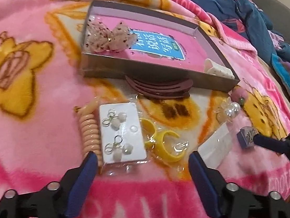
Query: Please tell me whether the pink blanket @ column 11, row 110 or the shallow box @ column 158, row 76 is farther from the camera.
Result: the shallow box
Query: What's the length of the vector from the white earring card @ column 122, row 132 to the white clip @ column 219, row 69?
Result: 22.8 cm
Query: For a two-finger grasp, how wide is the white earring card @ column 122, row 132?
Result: 4.0 cm
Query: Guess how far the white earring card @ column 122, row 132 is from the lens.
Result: 15.5 cm
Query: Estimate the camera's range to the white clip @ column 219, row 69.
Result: 27.5 cm
